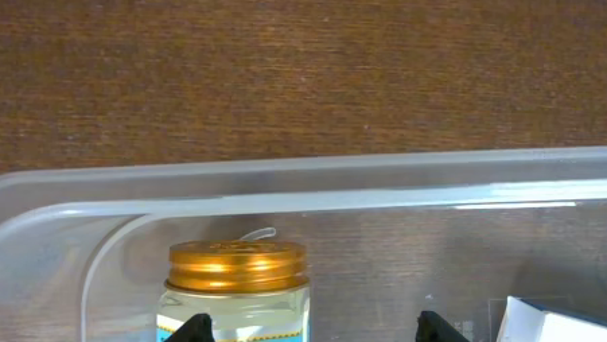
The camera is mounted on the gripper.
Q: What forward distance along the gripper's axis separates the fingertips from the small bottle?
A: 1.6 cm.
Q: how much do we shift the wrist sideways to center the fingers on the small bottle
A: 1.9 cm to the left.
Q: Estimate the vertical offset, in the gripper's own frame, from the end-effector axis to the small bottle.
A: 0.2 cm up.
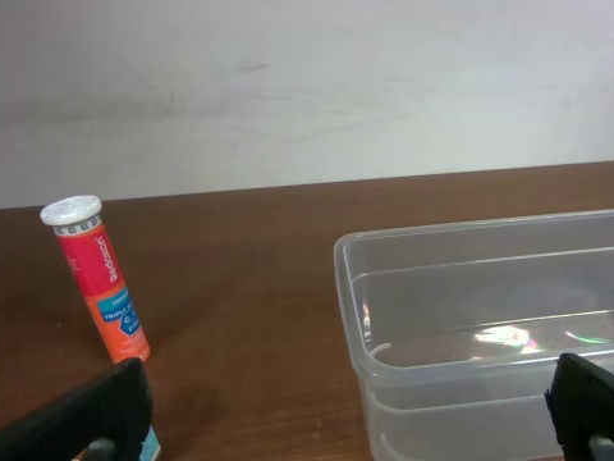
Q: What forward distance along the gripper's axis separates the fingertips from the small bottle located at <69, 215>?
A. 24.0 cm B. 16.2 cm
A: B
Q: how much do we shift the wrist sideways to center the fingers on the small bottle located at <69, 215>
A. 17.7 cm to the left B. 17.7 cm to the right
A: A
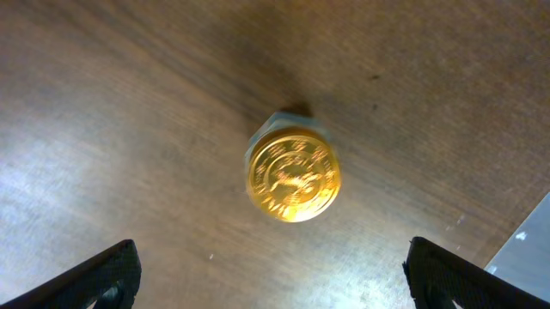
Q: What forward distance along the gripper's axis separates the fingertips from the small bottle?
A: 2.6 cm.
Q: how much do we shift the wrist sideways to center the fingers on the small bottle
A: 0.6 cm to the right.
